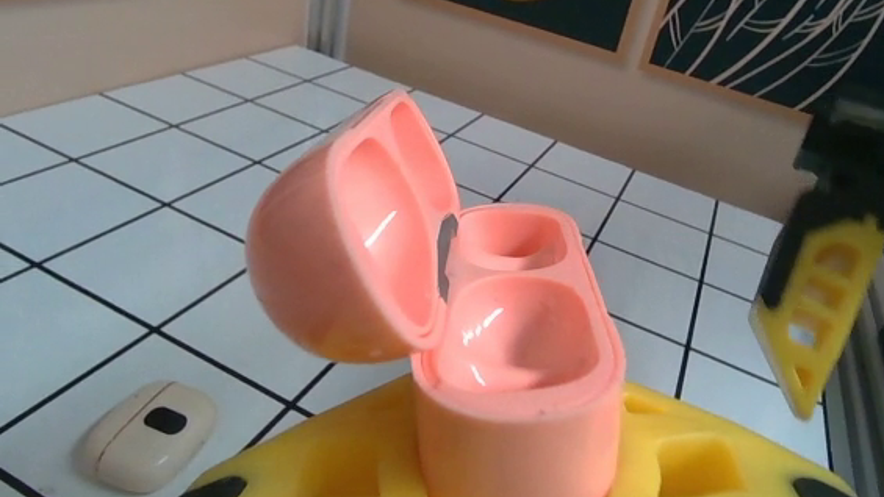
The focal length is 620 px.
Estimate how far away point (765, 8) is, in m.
0.68
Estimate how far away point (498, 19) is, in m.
0.80
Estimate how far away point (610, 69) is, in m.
0.77
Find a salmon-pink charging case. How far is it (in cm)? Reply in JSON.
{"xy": [540, 413], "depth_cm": 5.4}
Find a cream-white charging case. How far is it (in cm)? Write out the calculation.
Position in the image: (144, 441)
Edge pixels: (118, 406), (181, 469)
Apparent span = √((181 - 118)² + (469 - 406)²) = 89 px
Real span ≈ 4.3 cm
Distance = focal length × real span / apparent span = 620 × 4.3 / 89 = 30.0 cm
